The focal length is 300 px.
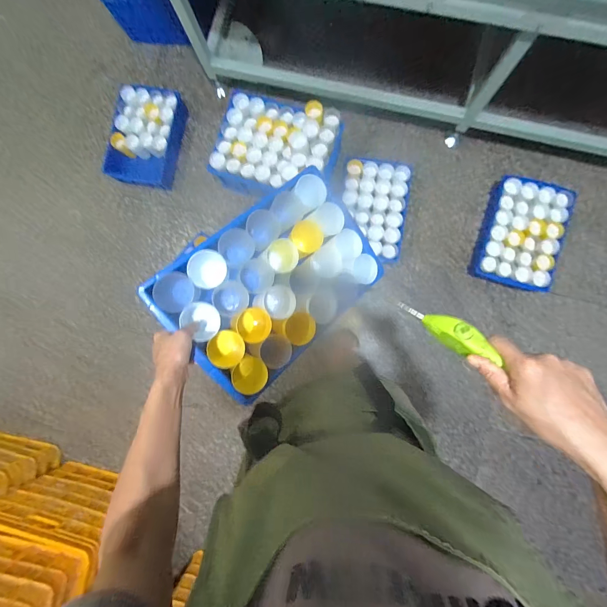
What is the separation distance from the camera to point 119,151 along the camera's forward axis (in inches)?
49.02

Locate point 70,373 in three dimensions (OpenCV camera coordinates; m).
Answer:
(-1.015, 0.303, 1.313)

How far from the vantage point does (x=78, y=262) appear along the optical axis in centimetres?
134.7

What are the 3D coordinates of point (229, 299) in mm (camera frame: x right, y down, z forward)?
(-151, -9, 616)

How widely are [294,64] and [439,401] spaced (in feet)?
5.153

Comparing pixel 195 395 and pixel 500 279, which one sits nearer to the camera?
pixel 500 279

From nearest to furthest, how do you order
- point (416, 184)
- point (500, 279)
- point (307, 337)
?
point (307, 337)
point (500, 279)
point (416, 184)

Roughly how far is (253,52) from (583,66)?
1.200m

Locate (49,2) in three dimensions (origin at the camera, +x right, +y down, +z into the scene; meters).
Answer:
(-1.105, -1.310, 1.315)

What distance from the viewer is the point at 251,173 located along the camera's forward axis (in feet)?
3.685

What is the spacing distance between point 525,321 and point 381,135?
95.7 cm

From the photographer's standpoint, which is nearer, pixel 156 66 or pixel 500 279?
pixel 500 279

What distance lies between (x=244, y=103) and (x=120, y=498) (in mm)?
1264

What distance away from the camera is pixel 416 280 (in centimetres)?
126.1

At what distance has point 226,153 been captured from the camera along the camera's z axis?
3.734 feet

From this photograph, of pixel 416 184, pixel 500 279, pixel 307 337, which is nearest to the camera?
pixel 307 337

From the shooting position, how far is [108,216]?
133.2cm

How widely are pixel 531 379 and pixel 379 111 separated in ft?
4.155

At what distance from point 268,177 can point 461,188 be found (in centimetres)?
79.1

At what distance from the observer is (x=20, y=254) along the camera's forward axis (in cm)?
138.0

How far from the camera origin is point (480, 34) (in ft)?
3.557

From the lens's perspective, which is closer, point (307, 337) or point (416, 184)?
point (307, 337)

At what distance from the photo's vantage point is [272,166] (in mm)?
1122
